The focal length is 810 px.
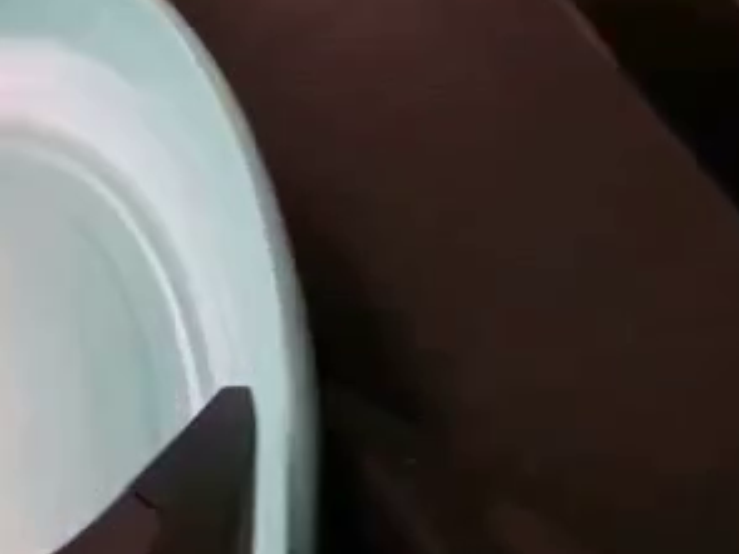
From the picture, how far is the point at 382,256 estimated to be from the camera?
14.5 cm

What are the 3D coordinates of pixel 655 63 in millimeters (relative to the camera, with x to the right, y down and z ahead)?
(44, -33, 137)

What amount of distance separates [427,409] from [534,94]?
57 mm

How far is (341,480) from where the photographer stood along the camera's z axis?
90 mm

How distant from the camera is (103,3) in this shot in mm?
146

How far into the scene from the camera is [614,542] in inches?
4.67

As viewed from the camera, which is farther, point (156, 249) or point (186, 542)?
point (156, 249)

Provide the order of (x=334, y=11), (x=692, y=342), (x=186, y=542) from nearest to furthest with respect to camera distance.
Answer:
(x=186, y=542)
(x=692, y=342)
(x=334, y=11)

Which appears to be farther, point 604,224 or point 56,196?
point 56,196

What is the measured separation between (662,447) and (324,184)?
7.2cm

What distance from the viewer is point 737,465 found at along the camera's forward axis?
0.118 meters

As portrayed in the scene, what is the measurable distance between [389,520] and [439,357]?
61mm

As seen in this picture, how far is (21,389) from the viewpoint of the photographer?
151mm

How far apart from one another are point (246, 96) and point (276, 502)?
0.337ft

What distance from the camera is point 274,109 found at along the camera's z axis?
0.538 feet

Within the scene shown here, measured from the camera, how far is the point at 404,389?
136 mm

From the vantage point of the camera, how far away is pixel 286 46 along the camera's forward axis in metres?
0.168

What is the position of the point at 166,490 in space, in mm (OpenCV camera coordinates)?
(-18, 19, 71)

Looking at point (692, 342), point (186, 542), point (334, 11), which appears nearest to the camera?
point (186, 542)

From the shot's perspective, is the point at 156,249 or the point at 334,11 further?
the point at 334,11

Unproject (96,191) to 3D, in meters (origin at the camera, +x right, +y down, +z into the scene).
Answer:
(-0.054, -0.017, 0.155)

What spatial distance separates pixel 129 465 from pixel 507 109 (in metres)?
0.090
